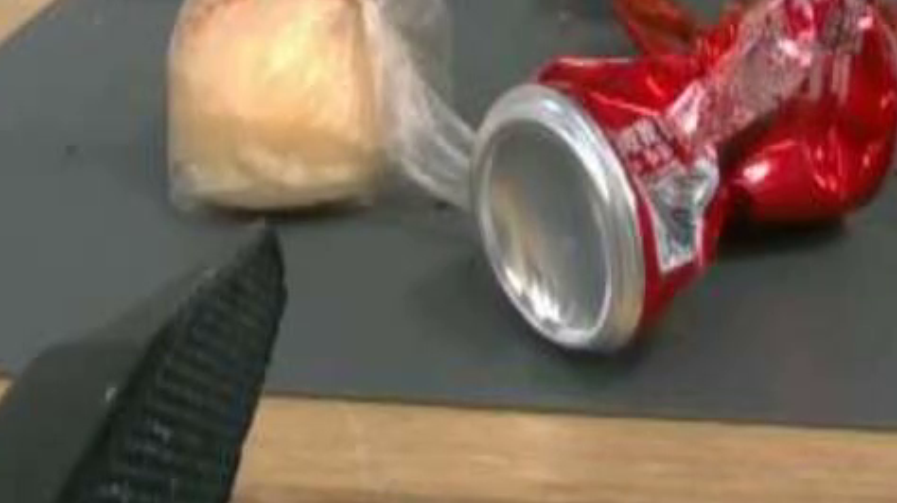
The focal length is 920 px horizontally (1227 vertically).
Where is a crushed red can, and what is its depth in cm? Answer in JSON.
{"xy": [617, 165], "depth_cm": 21.5}
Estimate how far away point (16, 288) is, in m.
0.243
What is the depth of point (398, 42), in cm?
28.1
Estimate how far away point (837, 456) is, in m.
0.223
